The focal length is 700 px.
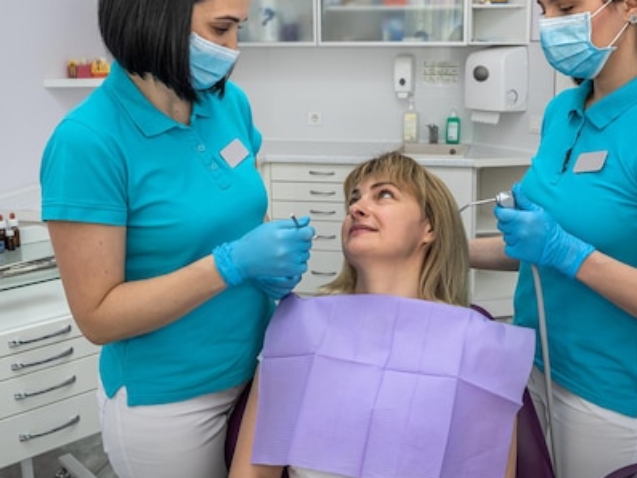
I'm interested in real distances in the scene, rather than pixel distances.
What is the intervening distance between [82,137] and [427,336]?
0.68 meters

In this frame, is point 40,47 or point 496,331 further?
point 40,47

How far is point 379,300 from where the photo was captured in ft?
4.41

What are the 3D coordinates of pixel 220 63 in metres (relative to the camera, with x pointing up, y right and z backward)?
(0.31, -0.17, -1.23)

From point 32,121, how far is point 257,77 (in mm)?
1652

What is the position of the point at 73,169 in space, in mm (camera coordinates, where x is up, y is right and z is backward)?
(108, -374, -1108)

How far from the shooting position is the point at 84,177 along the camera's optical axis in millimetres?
1112

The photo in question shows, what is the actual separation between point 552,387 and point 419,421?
0.29m

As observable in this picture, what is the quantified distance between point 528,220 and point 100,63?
8.18ft

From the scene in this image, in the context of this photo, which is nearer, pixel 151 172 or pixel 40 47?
pixel 151 172

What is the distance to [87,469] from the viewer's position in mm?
2588

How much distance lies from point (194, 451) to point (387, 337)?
40 centimetres

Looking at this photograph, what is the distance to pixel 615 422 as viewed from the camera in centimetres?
122

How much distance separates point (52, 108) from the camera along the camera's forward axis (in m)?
3.12

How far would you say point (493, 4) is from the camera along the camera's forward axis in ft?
11.9

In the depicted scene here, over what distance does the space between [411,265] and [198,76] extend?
0.58 meters

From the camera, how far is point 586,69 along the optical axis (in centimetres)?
120

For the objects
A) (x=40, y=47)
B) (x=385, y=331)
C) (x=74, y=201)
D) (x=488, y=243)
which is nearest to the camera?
(x=74, y=201)

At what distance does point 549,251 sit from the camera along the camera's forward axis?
113 centimetres

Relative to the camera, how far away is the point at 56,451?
109 inches

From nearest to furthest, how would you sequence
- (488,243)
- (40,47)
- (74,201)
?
(74,201) → (488,243) → (40,47)

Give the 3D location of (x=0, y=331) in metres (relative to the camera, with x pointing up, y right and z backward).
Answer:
(-0.26, -0.91, -2.12)

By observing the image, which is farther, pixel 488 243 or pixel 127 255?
pixel 488 243
